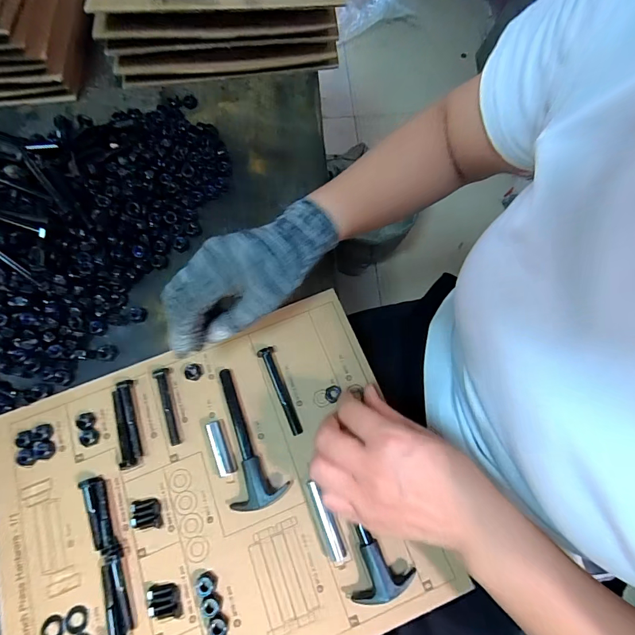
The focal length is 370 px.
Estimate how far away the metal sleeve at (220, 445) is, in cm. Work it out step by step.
Edge pixels: (212, 420), (229, 476)
True size ≈ 5.6 cm
Size in pixels = √((229 - 212)² + (476 - 420)²) = 59 px
Depth = focal length · true size / size in pixels = 370 · 5.6 / 59 = 35.1 cm
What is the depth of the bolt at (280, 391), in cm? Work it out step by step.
Edge pixels: (264, 347), (296, 436)
True size ≈ 9.3 cm
Size in pixels = √((296 - 264)² + (436 - 347)²) = 95 px
Depth = focal length · true size / size in pixels = 370 · 9.3 / 95 = 36.2 cm
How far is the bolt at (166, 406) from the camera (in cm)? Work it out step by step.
Edge pixels: (160, 368), (172, 446)
True size ≈ 7.7 cm
Size in pixels = √((172 - 160)² + (446 - 368)²) = 79 px
Depth = focal length · true size / size in pixels = 370 · 7.7 / 79 = 36.1 cm
